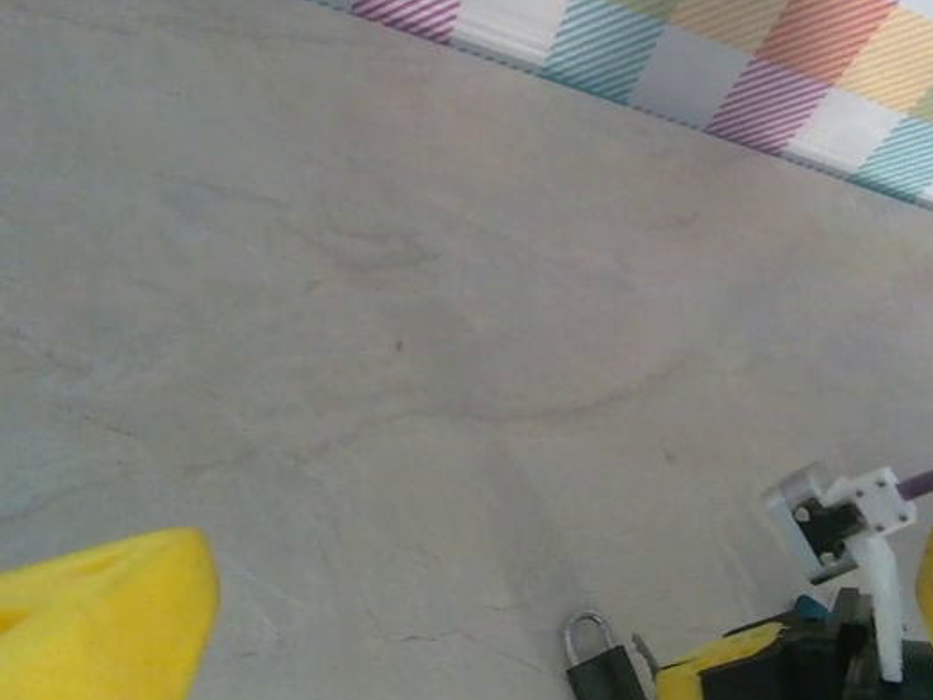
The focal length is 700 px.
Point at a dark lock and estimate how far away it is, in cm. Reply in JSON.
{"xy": [603, 681], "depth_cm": 33.9}
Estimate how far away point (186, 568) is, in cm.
8.7
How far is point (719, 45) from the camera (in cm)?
62.7
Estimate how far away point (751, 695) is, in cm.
27.3
